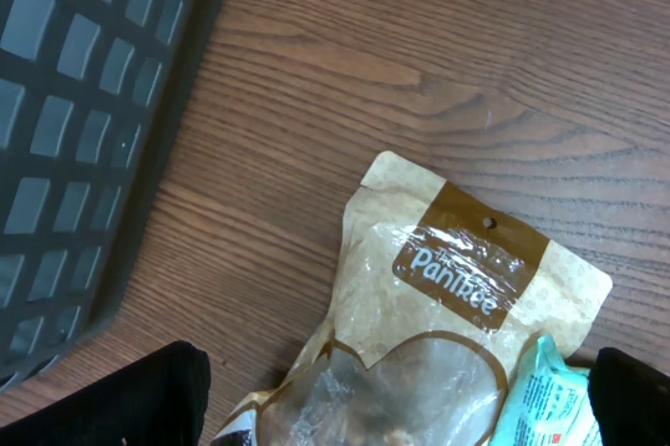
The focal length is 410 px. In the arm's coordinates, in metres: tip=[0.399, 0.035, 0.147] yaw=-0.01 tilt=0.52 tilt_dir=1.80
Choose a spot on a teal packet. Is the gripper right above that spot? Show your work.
Teal packet: at (547, 416)
Where the gripper would land: (424, 294)
Offset right in the image ~ 0.064 m
Offset up in the image ~ -0.059 m
Image right, in the arm's axes = (cos(yaw), sin(yaw)) = (cos(-0.01), sin(-0.01)) = (1.000, -0.010)
Image up, in the arm's axes = (-sin(yaw), cos(yaw)) = (0.010, 1.000)
Move = offset right * image right + offset up * image up = 0.064 * (1.000, -0.010) + (-0.059) * (0.010, 1.000) = (0.063, -0.060) m
Target = tip + move = (0.399, 0.035) + (0.063, -0.060) = (0.462, -0.025) m
Distance to move = sqrt(0.063**2 + (-0.060)**2) = 0.087 m
Lined up (within 0.02 m)? 0.087 >= 0.02, so no
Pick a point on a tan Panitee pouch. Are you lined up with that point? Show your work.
Tan Panitee pouch: at (458, 284)
Where the gripper would land: (424, 294)
Offset right in the image ~ 0.019 m
Offset up in the image ~ 0.005 m
Image right, in the arm's axes = (cos(yaw), sin(yaw)) = (cos(-0.01), sin(-0.01)) = (1.000, -0.010)
Image up, in the arm's axes = (-sin(yaw), cos(yaw)) = (0.010, 1.000)
Move = offset right * image right + offset up * image up = 0.019 * (1.000, -0.010) + 0.005 * (0.010, 1.000) = (0.019, 0.005) m
Target = tip + move = (0.399, 0.035) + (0.019, 0.005) = (0.418, 0.040) m
Distance to move = sqrt(0.019**2 + 0.005**2) = 0.01965 m
Lined up (within 0.02 m)? 0.01965 < 0.02, so yes
